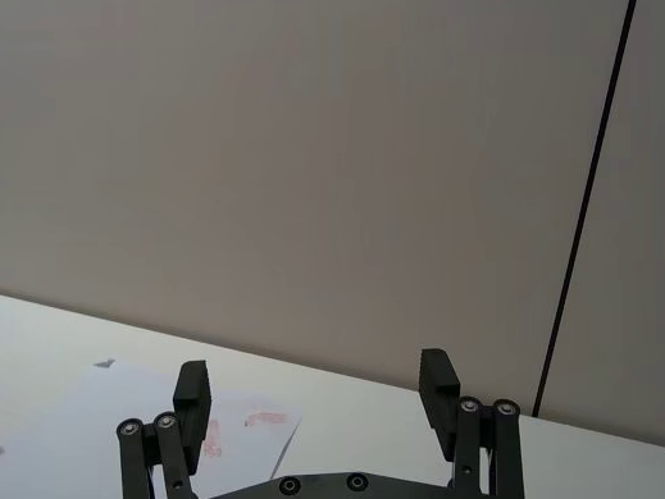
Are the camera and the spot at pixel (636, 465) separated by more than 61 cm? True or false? false
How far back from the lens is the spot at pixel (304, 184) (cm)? 42.9 cm
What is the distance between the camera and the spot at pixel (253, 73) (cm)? 40.2 cm
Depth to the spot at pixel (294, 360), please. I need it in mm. 505 mm
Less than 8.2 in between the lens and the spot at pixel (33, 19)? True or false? false
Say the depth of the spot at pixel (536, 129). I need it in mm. 362 mm
